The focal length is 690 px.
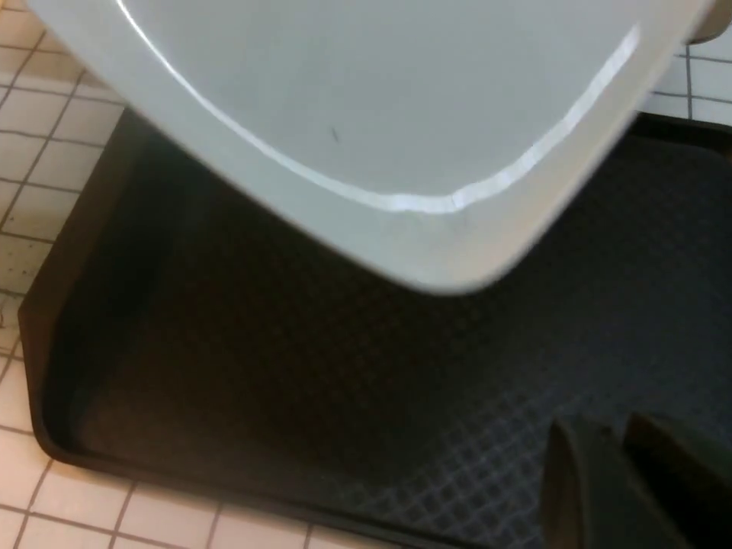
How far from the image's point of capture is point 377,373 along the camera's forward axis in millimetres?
392

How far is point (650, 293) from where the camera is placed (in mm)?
416

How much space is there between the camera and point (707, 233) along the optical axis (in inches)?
17.26

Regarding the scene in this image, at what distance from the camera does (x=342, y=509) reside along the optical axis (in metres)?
0.354

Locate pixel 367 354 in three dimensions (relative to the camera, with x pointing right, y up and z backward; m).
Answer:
(0.001, -0.046, -0.397)

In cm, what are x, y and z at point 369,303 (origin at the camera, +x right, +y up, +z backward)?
(0.2, -1.7, -41.4)

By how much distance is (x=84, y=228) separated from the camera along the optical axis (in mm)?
414

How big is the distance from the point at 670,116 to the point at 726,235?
0.107 metres

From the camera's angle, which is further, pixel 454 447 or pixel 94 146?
pixel 94 146

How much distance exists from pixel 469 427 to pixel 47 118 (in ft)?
1.185

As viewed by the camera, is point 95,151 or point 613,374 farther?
point 95,151

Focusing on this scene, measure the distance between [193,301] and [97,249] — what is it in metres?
0.064

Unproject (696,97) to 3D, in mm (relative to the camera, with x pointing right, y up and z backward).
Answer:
(238, 127, -506)

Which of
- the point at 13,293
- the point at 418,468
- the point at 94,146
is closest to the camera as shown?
the point at 418,468

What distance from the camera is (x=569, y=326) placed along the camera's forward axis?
0.406 metres

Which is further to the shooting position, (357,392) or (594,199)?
(594,199)

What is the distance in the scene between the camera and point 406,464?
36.5cm

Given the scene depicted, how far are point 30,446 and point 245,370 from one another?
0.400 feet

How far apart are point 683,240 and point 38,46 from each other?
18.90 inches

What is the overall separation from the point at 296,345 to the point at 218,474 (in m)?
0.084

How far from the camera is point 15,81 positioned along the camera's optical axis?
0.509m

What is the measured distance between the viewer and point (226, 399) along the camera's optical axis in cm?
38.5

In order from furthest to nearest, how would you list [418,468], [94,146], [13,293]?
1. [94,146]
2. [13,293]
3. [418,468]
